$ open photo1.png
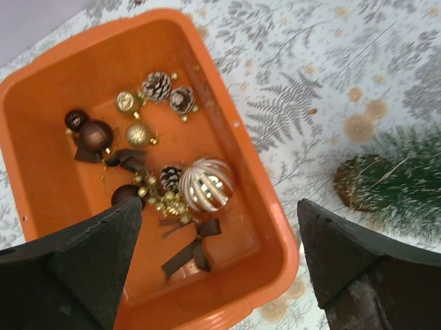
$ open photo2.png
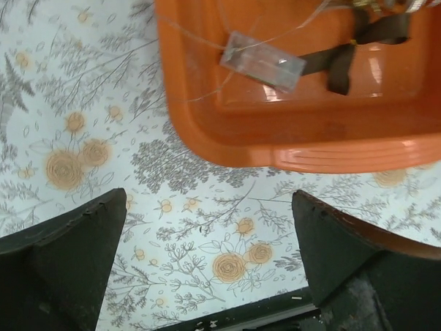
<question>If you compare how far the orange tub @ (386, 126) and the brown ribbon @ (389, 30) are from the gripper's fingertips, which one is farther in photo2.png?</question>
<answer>brown ribbon</answer>
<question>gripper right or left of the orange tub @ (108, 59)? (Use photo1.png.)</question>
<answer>right</answer>
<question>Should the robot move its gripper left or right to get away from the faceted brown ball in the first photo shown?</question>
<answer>right</answer>
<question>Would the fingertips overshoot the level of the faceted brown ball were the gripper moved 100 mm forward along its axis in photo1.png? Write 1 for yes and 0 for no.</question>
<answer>0</answer>
